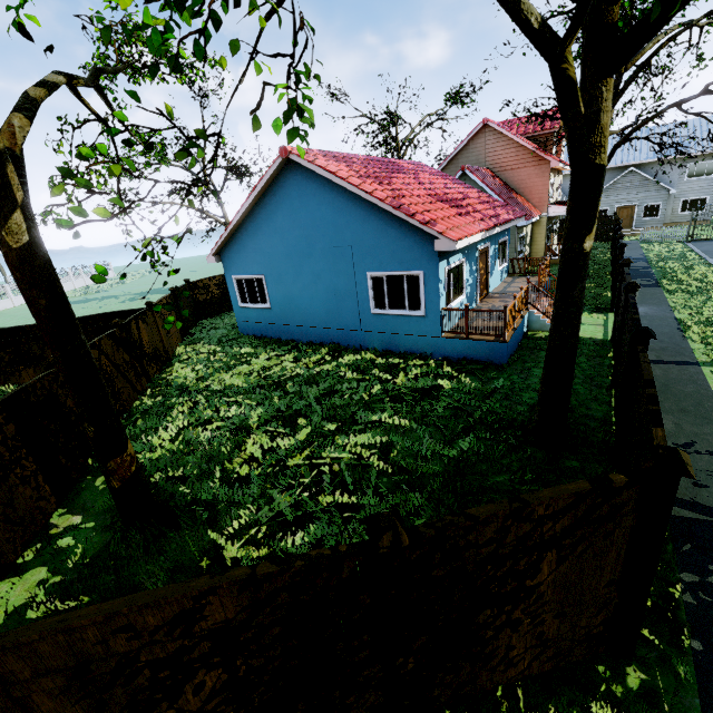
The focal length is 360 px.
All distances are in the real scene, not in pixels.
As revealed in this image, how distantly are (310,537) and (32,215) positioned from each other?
19.6ft

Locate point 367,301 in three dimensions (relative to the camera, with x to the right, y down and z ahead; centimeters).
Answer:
(37, -192, 1241)

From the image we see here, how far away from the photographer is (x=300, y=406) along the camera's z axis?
31.6 ft

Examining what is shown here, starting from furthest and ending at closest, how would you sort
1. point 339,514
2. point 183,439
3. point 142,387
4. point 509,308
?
point 142,387 > point 509,308 > point 183,439 > point 339,514

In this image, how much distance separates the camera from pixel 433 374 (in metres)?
11.3

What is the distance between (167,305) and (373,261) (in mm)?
8518

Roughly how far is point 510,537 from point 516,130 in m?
27.8

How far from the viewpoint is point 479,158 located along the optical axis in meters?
24.7

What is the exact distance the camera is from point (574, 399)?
862cm

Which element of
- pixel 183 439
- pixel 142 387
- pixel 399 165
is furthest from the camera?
pixel 399 165

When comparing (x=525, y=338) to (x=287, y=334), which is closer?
(x=525, y=338)

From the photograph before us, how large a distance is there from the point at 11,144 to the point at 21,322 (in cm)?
3208

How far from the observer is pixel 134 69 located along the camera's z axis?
8.70 metres

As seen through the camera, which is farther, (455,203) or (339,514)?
(455,203)

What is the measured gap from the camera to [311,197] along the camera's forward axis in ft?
39.7

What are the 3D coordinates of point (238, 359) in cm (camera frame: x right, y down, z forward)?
(-467, 11, 1417)

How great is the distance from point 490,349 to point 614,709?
8.15 meters

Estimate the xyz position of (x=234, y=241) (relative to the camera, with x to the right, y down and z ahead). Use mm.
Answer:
(-5095, -4816, 14891)

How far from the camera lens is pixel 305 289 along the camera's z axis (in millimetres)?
13734

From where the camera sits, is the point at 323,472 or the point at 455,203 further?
the point at 455,203

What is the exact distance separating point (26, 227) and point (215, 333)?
14.0m

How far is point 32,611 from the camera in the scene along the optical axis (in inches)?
202

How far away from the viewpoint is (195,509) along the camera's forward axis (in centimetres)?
691
